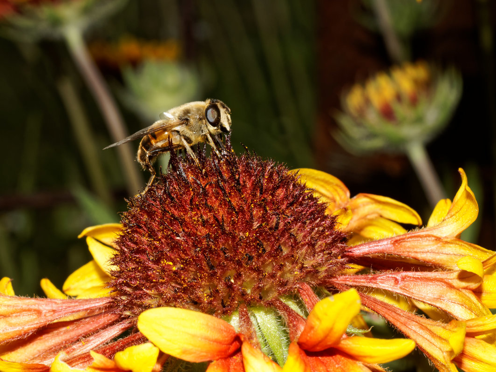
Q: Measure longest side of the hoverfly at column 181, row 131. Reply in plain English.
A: close to 1.5 cm
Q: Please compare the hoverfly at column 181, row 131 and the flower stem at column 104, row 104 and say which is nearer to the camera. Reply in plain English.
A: Pretty sure it's the hoverfly.
